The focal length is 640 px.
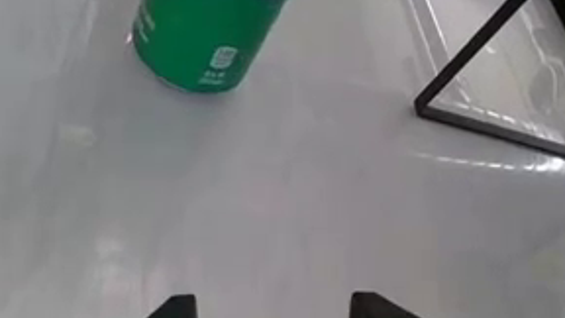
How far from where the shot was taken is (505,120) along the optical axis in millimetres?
468

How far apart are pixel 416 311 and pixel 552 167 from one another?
7.63 inches

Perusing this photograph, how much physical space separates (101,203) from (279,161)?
0.10m

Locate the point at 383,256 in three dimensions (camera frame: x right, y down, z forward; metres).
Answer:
(0.051, 0.050, 0.332)

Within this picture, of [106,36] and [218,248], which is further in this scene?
[106,36]

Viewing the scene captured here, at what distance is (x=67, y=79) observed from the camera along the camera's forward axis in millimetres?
311

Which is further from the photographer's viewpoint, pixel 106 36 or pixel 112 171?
pixel 106 36

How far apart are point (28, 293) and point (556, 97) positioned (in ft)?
1.42

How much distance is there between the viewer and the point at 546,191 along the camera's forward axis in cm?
43.6

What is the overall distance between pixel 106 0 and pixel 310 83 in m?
0.13

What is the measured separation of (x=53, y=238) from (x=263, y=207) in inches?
4.17

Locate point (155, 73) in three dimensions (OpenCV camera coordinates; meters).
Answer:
(-0.068, -0.045, 0.341)

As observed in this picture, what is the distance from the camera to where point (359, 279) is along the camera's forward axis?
0.31 m

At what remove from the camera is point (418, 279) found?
13.09 inches

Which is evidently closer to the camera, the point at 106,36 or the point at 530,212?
the point at 106,36

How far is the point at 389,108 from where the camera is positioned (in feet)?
1.36

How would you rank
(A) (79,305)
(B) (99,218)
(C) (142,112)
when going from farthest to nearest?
1. (C) (142,112)
2. (B) (99,218)
3. (A) (79,305)

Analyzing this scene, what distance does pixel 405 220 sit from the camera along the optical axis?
356 millimetres

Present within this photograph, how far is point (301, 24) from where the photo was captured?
430 millimetres

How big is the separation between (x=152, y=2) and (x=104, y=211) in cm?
10.9

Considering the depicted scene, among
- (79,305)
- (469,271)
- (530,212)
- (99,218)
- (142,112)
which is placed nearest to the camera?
(79,305)

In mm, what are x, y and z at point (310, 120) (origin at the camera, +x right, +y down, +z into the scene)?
(15, -21, 374)

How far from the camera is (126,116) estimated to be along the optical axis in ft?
1.03
